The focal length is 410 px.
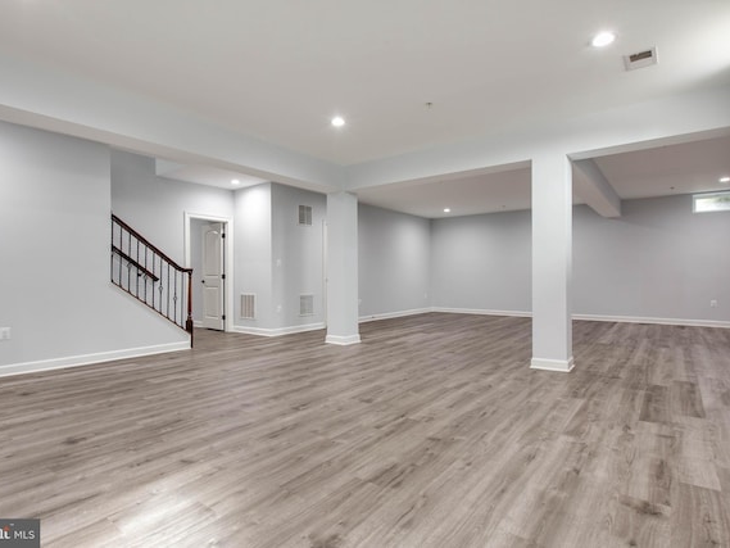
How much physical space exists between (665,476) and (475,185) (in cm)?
597

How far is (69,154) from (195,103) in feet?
6.74

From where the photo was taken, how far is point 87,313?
4868 mm

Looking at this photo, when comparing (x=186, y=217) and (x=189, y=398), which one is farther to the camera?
(x=186, y=217)

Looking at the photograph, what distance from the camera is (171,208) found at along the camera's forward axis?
679 cm

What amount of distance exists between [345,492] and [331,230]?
4.90 m

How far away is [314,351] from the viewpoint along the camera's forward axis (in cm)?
576

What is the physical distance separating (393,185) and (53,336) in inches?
182

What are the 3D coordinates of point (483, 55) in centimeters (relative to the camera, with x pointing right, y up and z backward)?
(89, 165, -309)

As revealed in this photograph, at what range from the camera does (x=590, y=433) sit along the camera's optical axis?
274cm

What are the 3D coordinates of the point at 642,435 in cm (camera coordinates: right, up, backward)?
(183, -107, -270)

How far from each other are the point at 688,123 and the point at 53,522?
17.6ft

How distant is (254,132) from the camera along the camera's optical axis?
4755 millimetres

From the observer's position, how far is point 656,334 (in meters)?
7.28

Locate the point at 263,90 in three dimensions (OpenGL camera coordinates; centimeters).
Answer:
(-92, 166, -367)

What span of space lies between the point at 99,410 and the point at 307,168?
3.78 m

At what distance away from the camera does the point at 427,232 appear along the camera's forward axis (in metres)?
11.8

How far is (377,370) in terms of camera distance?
4.58 meters

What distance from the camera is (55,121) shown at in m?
3.38

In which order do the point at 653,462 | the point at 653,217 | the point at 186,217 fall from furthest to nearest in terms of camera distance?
the point at 653,217 > the point at 186,217 > the point at 653,462

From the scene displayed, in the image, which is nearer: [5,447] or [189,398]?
[5,447]

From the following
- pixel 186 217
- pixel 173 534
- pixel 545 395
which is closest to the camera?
pixel 173 534

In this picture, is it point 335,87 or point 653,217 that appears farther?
point 653,217
